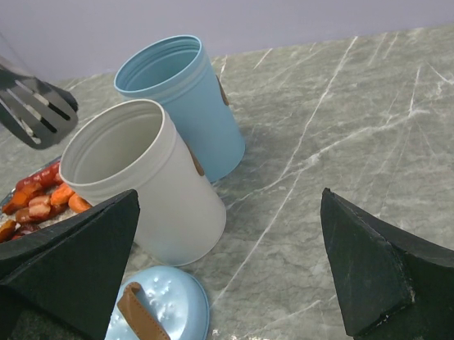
Query: Looking down the gripper's axis, how far ahead of the tips is the blue lid (cm)? Leave out the unit.
Result: 1.4
Query: what's the forward distance to the white cup near (131,147) from the fingertips along the gripper's axis
Measure in cm. Leave out the unit.
Result: 14.5
Query: Robot, is the blue cup near (179,91) under 45 centimeters from your finger tips?
Result: Yes
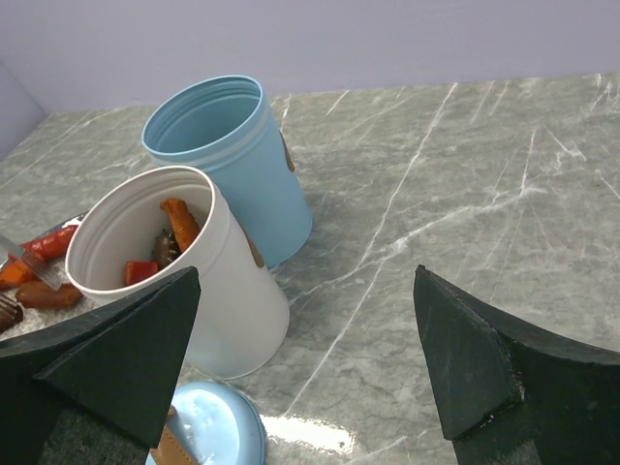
Query: Looking down the gripper's axis, how far ahead of the tips is the white container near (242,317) (cm)? Leave out the unit.
Result: 5.0
Query: what's the forward distance to the blue cup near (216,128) from the fingertips along the gripper's axis
Measure in cm. Leave out the unit.
Result: 23.2
Query: Robot, is the blue lid under 43 centimeters from your finger tips?
Result: Yes
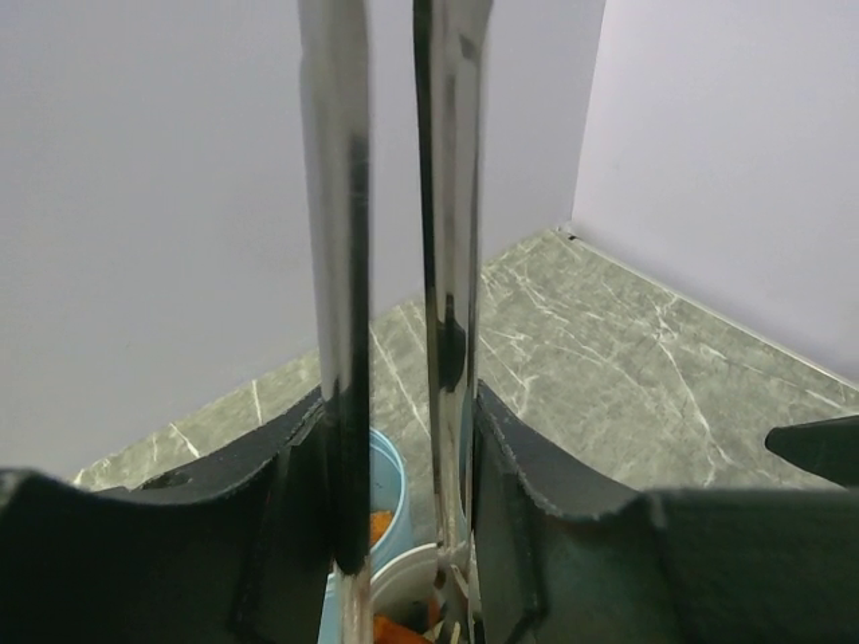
Query: Looking down the gripper's axis, how far ahead of the tips is the blue cup (cm)? Leave out the unit.
Result: 5.8
